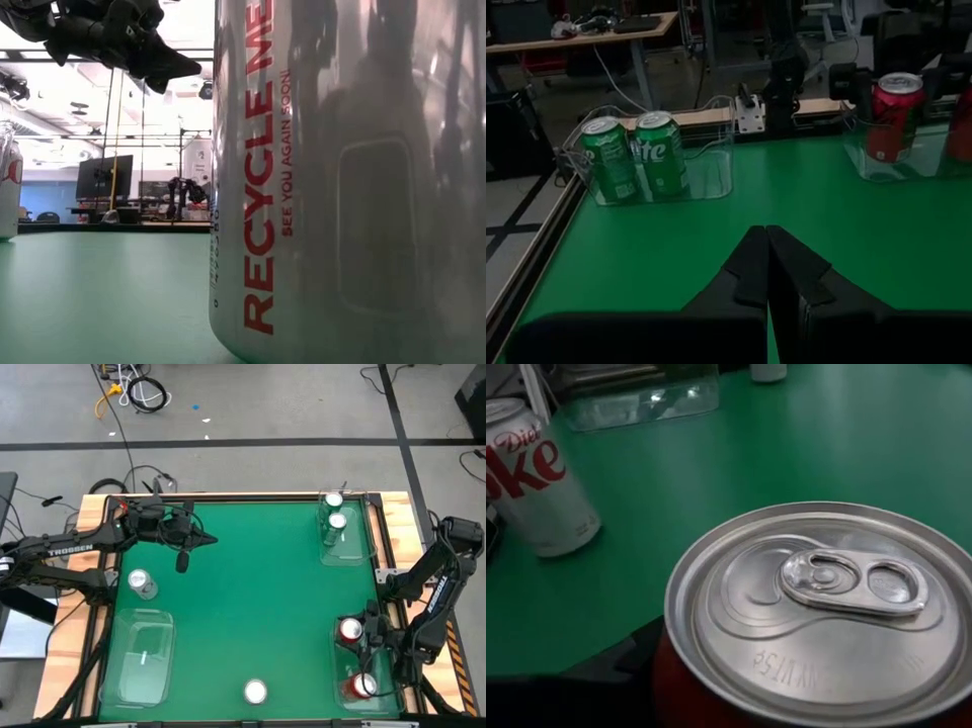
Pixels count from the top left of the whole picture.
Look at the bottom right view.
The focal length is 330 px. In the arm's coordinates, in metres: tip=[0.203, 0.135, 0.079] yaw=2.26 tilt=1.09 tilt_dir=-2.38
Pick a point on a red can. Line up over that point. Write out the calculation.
Red can: at (831, 618)
Spot straight below the gripper: (804, 603)
Error right in the picture ≈ 0.006 m
Error up in the picture ≈ -0.027 m
Picture right, in the arm's axes = (cos(yaw), sin(yaw)) = (cos(2.26), sin(2.26)) = (-0.636, 0.772)
Picture up, in the arm's axes = (-sin(yaw), cos(yaw)) = (-0.772, -0.636)
Move = error right × picture right + error up × picture up = 0.006 × (-0.636, 0.772) + (-0.027) × (-0.772, -0.636) = (0.017, 0.022) m
New position = tip + move = (0.203, 0.135) + (0.017, 0.022) = (0.220, 0.157) m
Length of the move = √(0.017² + 0.022²) = 0.028 m
Lined up already (within 0.02 m)? 0.028 ≥ 0.02, so no
